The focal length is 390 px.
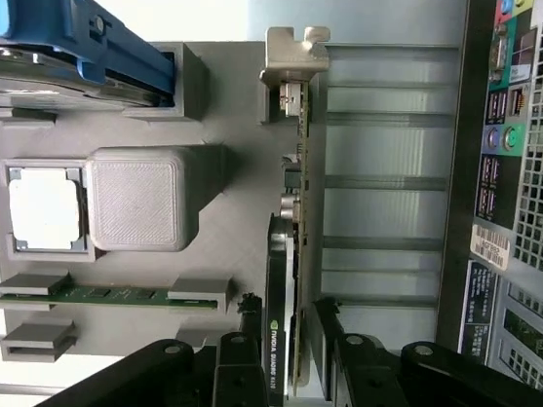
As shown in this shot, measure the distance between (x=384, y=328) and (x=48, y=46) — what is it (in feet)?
0.808

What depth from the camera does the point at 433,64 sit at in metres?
0.229

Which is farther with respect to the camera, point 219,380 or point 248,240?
point 248,240

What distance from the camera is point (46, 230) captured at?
0.234m

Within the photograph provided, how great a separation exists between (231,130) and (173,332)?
141 mm

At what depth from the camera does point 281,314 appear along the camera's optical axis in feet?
0.580

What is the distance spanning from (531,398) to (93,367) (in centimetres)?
27.8

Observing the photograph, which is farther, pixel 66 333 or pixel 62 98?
pixel 66 333

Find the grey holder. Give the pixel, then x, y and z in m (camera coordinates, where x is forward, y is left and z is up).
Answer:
(233, 203), at (0.245, 0.024, 0.000)

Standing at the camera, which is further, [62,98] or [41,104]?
[41,104]

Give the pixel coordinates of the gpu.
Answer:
[292, 242]

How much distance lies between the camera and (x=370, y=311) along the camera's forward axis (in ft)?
0.850

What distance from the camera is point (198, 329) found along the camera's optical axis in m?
0.258

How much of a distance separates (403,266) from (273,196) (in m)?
0.097

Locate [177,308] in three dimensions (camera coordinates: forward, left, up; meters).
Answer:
(0.229, 0.056, -0.063)

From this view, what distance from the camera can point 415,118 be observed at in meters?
0.235

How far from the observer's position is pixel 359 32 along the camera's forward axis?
0.227m

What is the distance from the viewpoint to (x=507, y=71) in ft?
0.640

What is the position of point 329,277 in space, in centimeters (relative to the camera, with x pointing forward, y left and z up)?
(25.6, -3.8, -4.9)
